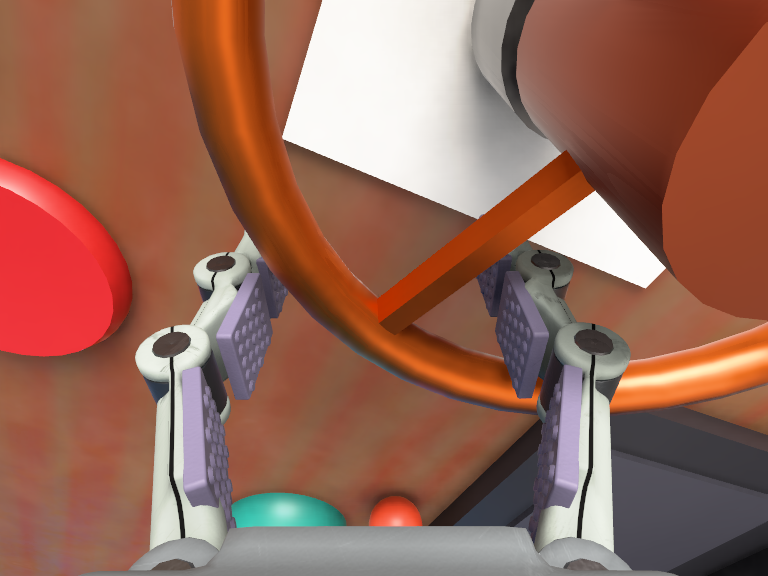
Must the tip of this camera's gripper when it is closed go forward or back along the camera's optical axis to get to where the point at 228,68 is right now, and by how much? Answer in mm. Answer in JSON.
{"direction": "back", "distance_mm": 64}

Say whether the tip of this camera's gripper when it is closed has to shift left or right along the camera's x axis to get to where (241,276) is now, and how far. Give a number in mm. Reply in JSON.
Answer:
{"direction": "left", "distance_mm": 38}

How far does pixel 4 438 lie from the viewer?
12.61 inches

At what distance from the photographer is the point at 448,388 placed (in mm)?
124

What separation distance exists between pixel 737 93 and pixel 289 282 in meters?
0.09

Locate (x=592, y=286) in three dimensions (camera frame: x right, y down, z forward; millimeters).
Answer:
(113, -1, 238)

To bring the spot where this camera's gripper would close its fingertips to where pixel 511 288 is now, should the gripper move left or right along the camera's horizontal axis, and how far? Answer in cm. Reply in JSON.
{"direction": "right", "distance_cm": 3.3}

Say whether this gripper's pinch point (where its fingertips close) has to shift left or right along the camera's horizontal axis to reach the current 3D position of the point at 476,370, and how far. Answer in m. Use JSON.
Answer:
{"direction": "right", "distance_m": 0.027}

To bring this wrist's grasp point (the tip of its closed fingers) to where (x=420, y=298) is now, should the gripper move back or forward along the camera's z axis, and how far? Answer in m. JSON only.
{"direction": "back", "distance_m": 0.031}

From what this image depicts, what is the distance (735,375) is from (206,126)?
150 millimetres

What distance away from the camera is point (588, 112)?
0.243 ft

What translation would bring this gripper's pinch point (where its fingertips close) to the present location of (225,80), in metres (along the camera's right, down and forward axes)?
(-0.028, -0.030, -0.063)

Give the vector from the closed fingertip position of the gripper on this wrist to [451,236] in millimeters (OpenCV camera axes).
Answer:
(34, -19, 79)

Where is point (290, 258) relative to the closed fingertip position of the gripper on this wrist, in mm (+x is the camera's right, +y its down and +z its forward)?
(-21, 0, -41)

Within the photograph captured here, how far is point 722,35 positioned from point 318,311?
0.09 metres

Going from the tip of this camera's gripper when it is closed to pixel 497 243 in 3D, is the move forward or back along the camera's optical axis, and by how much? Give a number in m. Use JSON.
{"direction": "back", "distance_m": 0.041}

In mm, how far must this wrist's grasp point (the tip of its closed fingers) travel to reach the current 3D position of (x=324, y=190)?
80

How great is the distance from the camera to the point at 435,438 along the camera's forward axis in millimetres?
321

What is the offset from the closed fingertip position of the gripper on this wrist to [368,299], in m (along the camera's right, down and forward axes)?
(-0.004, 0.010, -0.027)

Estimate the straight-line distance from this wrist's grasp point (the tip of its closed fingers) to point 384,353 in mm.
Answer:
34
